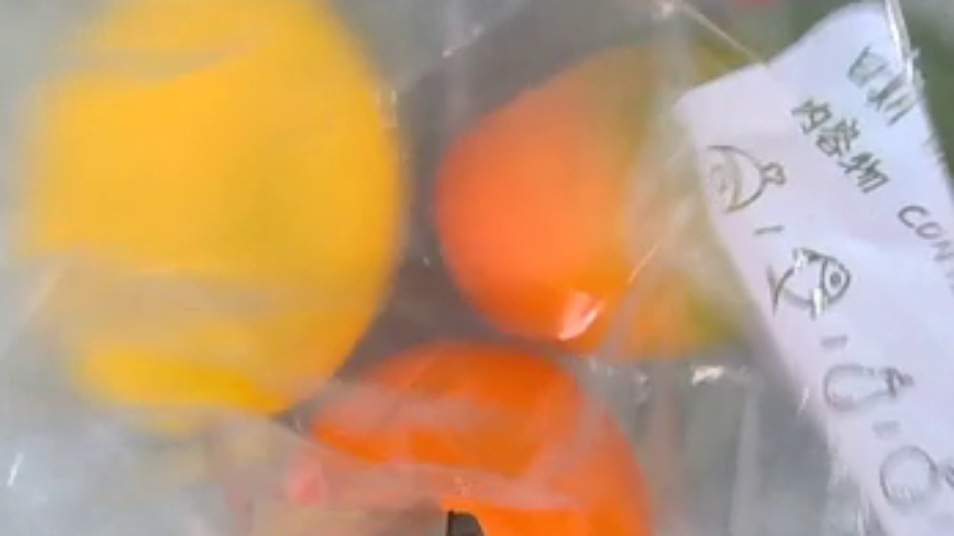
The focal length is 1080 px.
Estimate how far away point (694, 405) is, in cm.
26.8
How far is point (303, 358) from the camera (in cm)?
24.2
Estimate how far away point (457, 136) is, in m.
0.236
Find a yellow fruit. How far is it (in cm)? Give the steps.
Position in the image: (213, 180)
Edge pixels: (21, 176), (399, 207)
Apparent size = √((399 − 21)² + (207 − 176)²) = 379 px
True size ≈ 7.9 cm
Distance = focal length × true size ÷ apparent size = 1080 × 7.9 ÷ 379 = 22.5 cm
